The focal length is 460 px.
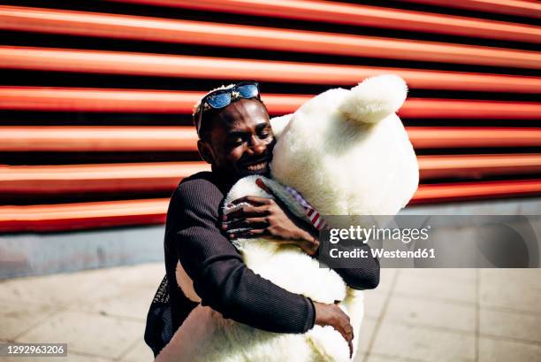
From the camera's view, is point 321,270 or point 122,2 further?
point 122,2

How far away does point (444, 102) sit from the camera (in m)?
5.41

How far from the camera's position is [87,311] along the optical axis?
3561mm

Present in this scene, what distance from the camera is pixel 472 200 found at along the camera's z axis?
18.6 feet

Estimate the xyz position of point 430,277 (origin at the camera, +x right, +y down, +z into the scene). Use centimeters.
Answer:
(158, 95, 451)

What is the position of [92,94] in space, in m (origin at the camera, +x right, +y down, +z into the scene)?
(-1.57, -0.76, 4.04)

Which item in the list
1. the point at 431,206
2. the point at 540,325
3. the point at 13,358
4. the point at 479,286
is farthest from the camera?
the point at 431,206

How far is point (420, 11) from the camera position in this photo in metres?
5.20

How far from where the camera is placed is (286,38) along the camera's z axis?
457cm

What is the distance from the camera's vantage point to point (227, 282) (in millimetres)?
1095

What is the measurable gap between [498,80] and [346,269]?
5.32m

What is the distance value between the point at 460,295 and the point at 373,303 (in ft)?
2.79

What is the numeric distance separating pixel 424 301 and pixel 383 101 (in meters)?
3.31

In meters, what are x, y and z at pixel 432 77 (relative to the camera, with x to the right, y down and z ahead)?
(1.88, -1.20, 5.30)

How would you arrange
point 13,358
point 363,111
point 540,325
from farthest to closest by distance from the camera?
point 540,325 → point 13,358 → point 363,111

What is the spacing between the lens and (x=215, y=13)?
432 cm

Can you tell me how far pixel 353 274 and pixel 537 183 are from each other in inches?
227

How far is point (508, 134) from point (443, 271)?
7.28 feet

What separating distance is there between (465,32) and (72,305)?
5.05 meters

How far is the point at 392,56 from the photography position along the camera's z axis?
510 centimetres

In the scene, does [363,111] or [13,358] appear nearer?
[363,111]

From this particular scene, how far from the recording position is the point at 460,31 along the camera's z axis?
5.36 m

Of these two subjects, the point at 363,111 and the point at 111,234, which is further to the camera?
the point at 111,234
